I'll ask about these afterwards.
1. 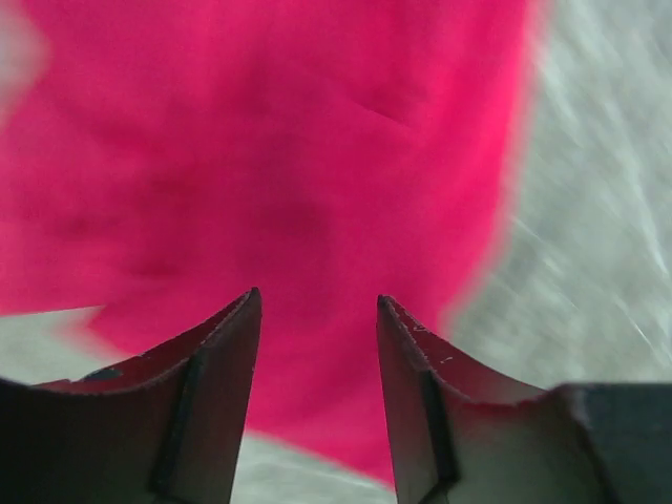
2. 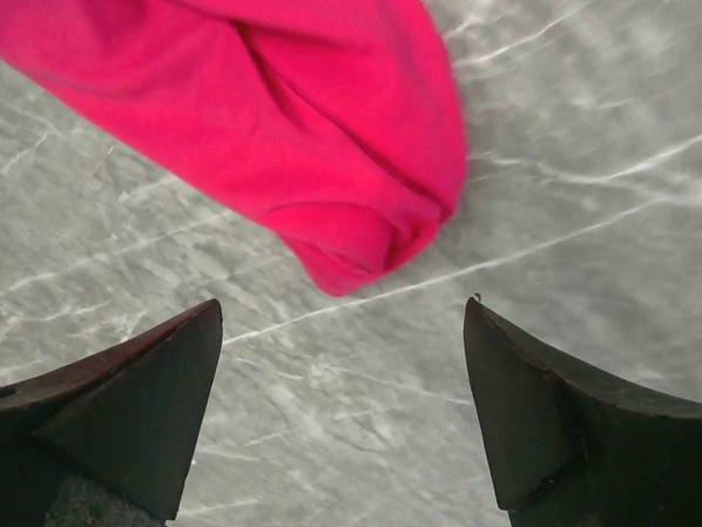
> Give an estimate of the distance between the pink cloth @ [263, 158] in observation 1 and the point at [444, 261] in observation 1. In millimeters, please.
111 mm
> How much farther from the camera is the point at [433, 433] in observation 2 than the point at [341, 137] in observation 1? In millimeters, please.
94 mm
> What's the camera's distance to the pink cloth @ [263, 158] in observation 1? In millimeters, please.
195 mm
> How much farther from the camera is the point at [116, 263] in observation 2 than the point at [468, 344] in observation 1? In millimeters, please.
45 mm
